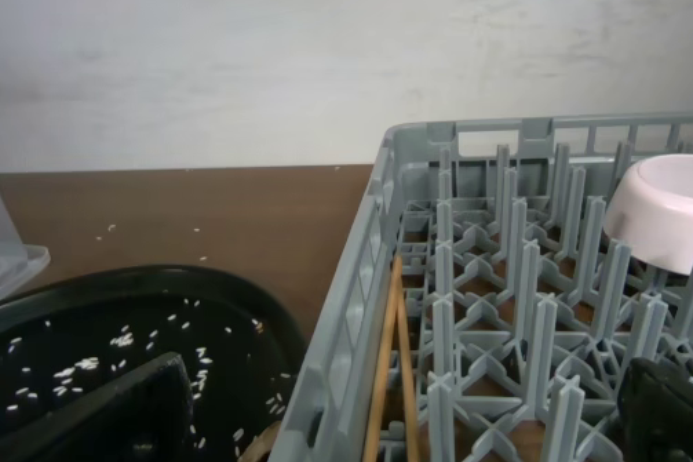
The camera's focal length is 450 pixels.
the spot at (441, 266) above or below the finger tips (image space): above
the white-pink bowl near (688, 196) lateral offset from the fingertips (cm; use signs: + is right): 19.6
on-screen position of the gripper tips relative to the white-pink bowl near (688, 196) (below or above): below
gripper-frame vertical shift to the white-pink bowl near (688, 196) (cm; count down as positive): 4.3
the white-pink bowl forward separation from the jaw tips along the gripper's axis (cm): 20.9
